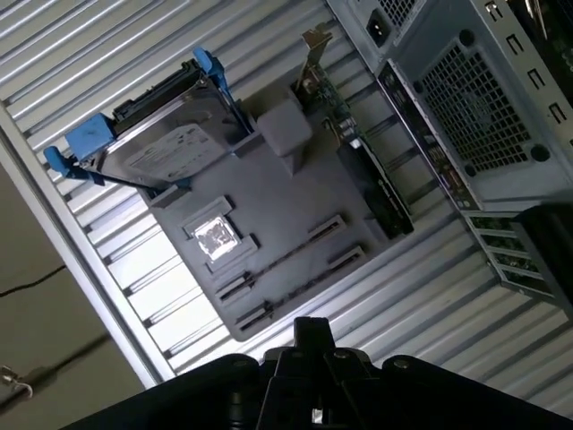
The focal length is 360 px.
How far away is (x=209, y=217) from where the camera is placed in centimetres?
35.3

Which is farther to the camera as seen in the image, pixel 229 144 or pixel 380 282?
pixel 380 282

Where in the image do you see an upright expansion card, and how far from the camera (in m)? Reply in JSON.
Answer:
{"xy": [358, 152], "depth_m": 0.284}

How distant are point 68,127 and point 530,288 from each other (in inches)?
18.80

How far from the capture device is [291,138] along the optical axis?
22.3 centimetres

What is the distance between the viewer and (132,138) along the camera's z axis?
8.62 inches

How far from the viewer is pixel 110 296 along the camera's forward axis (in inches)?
14.71

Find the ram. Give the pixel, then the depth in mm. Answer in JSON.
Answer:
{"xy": [290, 253], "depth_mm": 360}

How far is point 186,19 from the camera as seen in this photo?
36.5 cm

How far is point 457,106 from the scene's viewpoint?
25.6cm

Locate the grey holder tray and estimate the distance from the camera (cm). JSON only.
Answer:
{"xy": [277, 193], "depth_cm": 35.9}

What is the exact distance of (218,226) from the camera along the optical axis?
350 mm

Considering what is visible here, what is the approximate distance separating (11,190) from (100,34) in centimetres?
110.7

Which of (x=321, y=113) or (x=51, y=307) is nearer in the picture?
(x=321, y=113)

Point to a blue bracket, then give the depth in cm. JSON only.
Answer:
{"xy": [90, 136], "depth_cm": 21.0}

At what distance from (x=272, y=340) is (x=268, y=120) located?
23.9 cm

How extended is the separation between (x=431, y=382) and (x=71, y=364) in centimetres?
61.3

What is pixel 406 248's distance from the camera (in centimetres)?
36.4

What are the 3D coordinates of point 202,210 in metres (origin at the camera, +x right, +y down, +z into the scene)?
(-0.083, -0.009, 0.351)

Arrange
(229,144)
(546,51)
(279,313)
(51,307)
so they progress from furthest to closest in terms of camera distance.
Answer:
(51,307), (279,313), (229,144), (546,51)

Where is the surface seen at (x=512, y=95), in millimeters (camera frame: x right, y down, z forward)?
(130, -71, 202)
